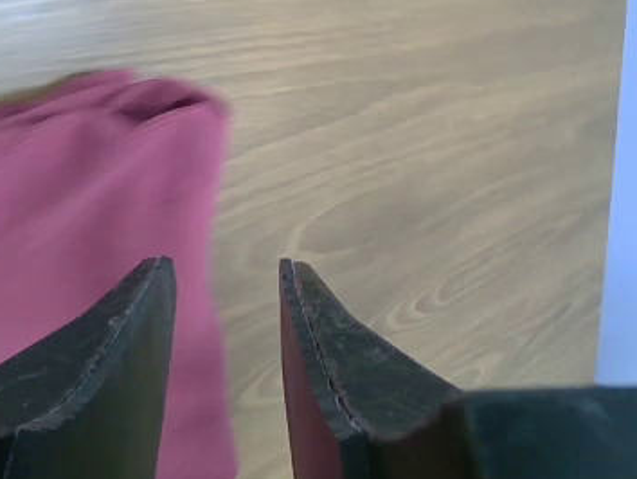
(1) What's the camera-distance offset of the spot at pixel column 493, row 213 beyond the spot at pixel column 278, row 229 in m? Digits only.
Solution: 0.143
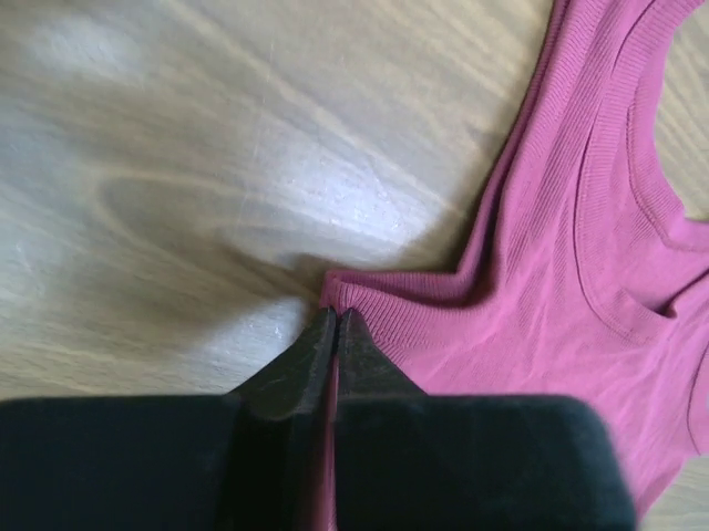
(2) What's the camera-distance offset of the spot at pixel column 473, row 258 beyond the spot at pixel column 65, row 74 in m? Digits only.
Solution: 0.071
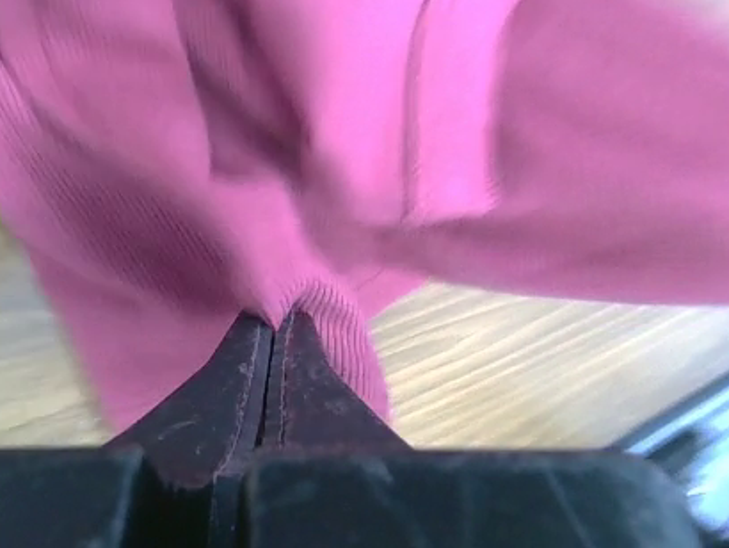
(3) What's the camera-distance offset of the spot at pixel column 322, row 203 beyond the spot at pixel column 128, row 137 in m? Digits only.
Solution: 0.045
